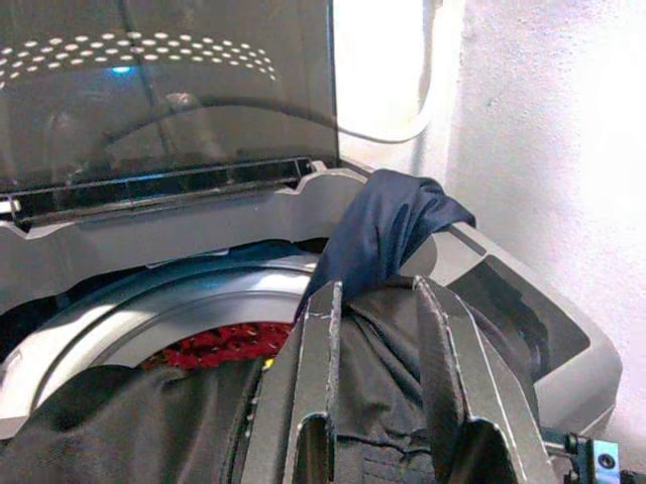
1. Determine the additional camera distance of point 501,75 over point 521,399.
by 639mm
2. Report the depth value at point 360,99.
Looks like 700mm.
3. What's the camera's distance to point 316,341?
Depth: 82mm.
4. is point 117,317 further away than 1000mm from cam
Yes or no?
no
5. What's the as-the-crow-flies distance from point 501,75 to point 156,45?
Just about 567mm.
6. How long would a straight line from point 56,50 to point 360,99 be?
Best guess: 449mm.
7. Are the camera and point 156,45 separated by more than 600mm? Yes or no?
no
